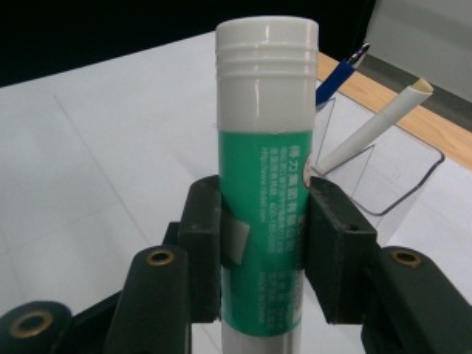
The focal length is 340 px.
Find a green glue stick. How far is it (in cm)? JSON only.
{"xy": [266, 45], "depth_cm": 7.9}
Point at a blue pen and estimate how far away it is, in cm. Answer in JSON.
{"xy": [344, 68], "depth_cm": 22.3}
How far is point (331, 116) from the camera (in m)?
0.258
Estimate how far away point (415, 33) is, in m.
1.582
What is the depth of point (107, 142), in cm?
34.7
